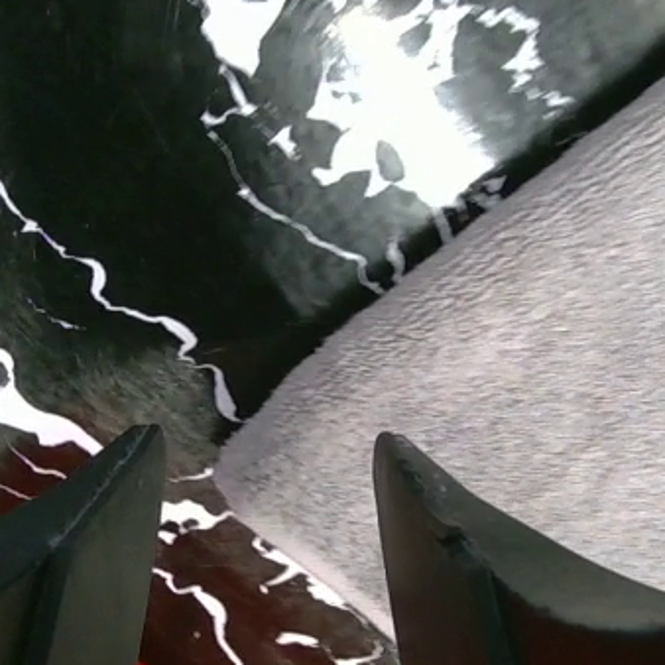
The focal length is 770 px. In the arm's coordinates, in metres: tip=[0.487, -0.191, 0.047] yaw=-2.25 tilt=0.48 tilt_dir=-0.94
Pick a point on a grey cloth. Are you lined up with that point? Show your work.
Grey cloth: at (650, 359)
Spot straight below the gripper: (252, 377)
Gap right in the image ≈ 0.093 m
Gap up in the image ≈ 0.004 m
Image right, in the arm's axes = (cos(yaw), sin(yaw)) = (cos(-2.25), sin(-2.25)) = (-0.628, -0.778)
Image up, in the arm's axes = (-sin(yaw), cos(yaw)) = (0.778, -0.628)
Move = gap right · image right + gap up · image up = 0.093 · (-0.628, -0.778) + 0.004 · (0.778, -0.628) = (-0.055, -0.075) m
Target = tip + move = (0.487, -0.191) + (-0.055, -0.075) = (0.432, -0.266) m
Length of the move = √((-0.055)² + (-0.075)²) = 0.093 m
Lined up (within 0.02 m)? 0.093 ≥ 0.02, so no
